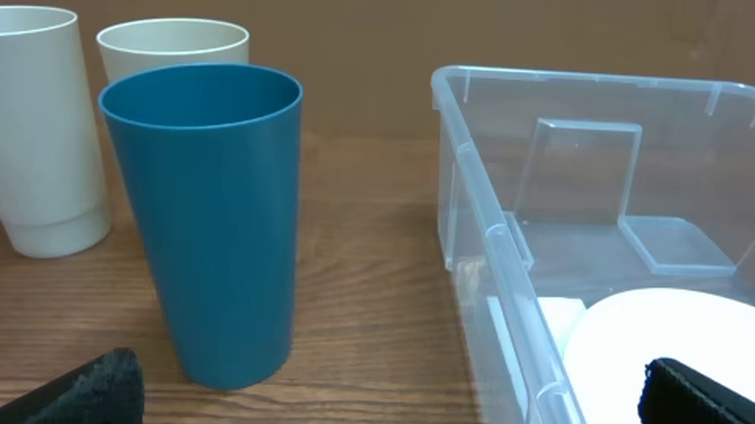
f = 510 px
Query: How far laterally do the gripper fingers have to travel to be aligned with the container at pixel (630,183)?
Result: Right by 21.1 centimeters.
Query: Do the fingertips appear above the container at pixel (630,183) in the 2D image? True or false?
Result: False.
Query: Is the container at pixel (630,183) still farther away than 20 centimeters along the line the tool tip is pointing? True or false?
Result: True.
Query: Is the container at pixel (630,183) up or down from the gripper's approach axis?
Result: Down.
